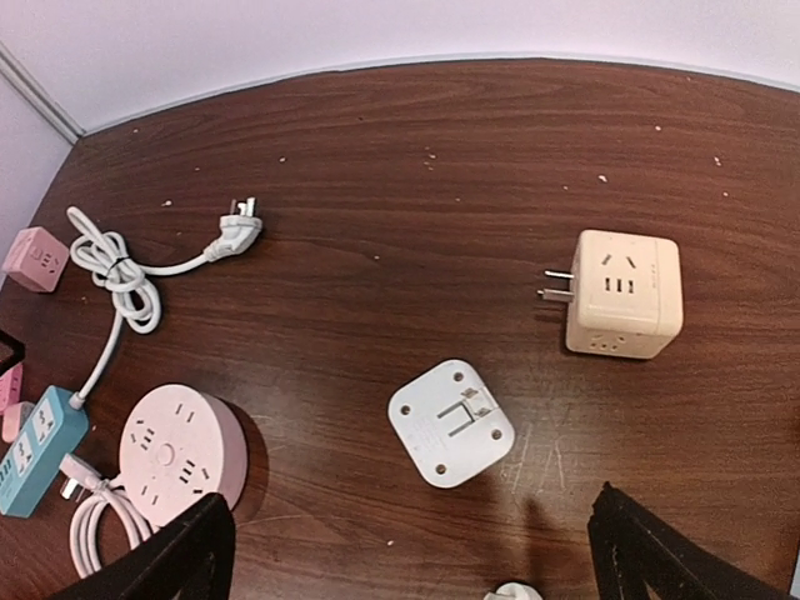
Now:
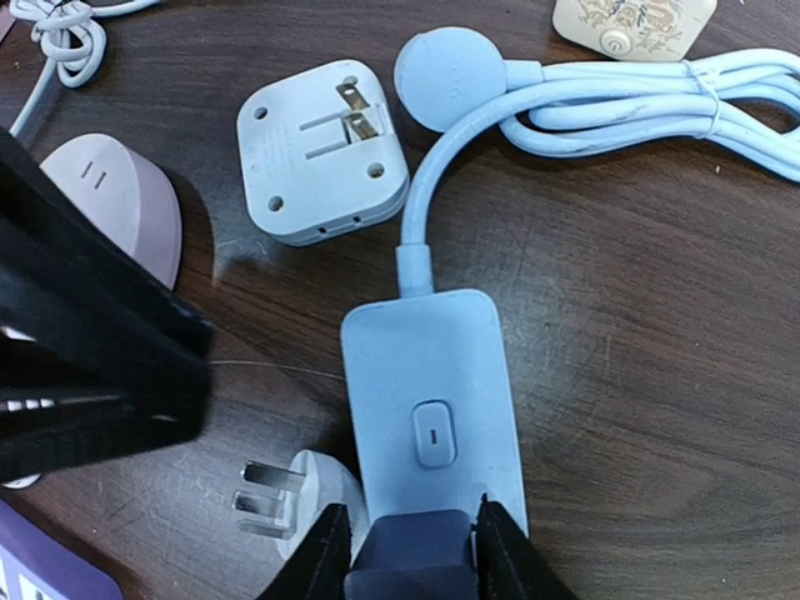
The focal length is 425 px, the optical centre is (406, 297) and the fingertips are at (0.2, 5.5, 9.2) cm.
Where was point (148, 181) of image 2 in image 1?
[221, 418]
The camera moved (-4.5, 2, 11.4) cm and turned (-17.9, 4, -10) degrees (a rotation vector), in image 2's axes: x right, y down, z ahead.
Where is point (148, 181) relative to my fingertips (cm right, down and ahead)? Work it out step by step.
In image 1: (221, 418)
Lens distortion: too large to triangulate
Depth by eye: about 13.8 cm
Right of the camera: about -9.9 cm
Down from the camera: about -4.4 cm
From the fingertips = (right, down, depth) - fingertips = (-9.9, -4.4, 13.8) - (0.2, 5.5, 9.2) = (-10.1, -9.9, 4.6) cm
If I closed now, would that point be between the fingertips? no
